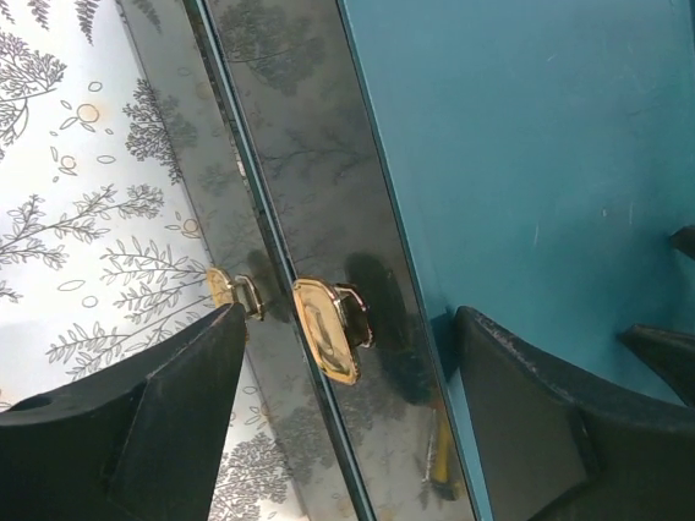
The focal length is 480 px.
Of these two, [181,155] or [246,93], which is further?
[181,155]

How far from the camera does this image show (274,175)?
17.7 centimetres

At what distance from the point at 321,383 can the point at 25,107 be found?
7.15 inches

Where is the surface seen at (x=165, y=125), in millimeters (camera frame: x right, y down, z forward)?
(-92, -69, 244)

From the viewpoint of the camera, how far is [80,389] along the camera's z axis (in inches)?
3.25

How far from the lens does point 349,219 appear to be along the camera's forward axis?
5.89 inches

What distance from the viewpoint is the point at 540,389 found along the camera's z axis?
3.23 inches

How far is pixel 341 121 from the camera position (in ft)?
0.443

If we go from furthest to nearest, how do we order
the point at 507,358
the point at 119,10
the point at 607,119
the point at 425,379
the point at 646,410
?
the point at 119,10 > the point at 607,119 > the point at 425,379 > the point at 507,358 > the point at 646,410

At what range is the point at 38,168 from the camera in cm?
21.9

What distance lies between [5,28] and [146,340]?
156 mm

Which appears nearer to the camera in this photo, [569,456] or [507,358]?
[569,456]

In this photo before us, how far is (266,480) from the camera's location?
29.0 cm

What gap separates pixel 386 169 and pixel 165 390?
7.8 cm

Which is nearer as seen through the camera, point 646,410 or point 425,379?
point 646,410

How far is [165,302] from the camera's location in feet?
0.831

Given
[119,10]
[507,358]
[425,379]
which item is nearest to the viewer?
[507,358]

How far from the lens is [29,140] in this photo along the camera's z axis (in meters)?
0.217

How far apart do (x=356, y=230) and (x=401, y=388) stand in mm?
55

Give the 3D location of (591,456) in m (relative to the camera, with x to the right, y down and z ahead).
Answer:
(0.033, 0.027, 0.064)

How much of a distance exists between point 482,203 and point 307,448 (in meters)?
0.165

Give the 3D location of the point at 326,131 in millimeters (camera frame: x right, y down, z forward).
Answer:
(-6, -38, 143)

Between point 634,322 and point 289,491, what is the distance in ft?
0.725
